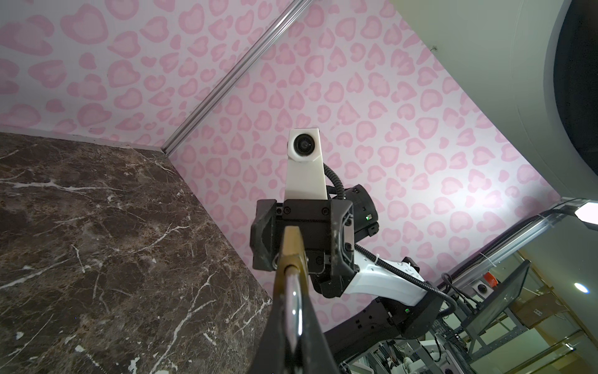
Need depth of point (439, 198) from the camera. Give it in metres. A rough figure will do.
0.72 m.
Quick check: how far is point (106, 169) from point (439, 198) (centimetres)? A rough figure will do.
100 cm.
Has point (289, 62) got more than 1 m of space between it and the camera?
Nope.
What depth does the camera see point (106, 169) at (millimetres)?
536 mm.
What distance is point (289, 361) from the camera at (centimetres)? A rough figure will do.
7 cm.
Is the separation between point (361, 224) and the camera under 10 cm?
Nope.
